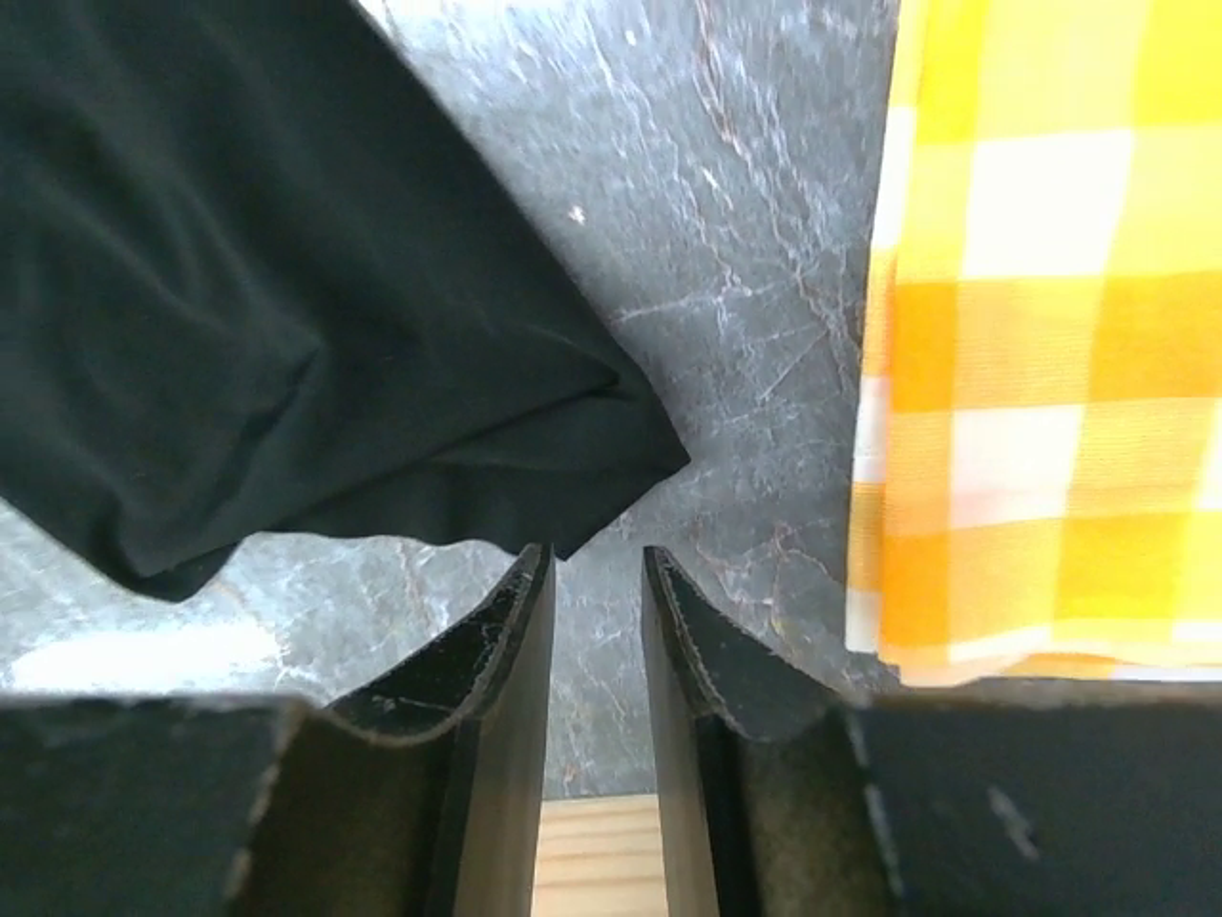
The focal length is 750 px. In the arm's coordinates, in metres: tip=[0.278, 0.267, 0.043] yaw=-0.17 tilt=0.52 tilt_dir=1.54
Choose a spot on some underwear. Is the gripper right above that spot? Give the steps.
Underwear: at (249, 287)
Where the gripper would land: (607, 513)
Gap right in the image ≈ -0.079 m
Gap up in the image ≈ 0.050 m
Image right, in the arm's axes = (cos(yaw), sin(yaw)) = (cos(-0.17), sin(-0.17)) = (0.986, -0.169)
Image up, in the arm's axes = (-sin(yaw), cos(yaw)) = (0.169, 0.986)
Move = gap right * image right + gap up * image up = -0.079 * (0.986, -0.169) + 0.050 * (0.169, 0.986) = (-0.069, 0.063) m
Goal = tip + move = (0.278, 0.267) + (-0.069, 0.063) = (0.209, 0.330) m
Distance to move = sqrt((-0.069)^2 + 0.063^2) = 0.093 m
Lined up (within 0.02 m)? 0.093 >= 0.02, so no
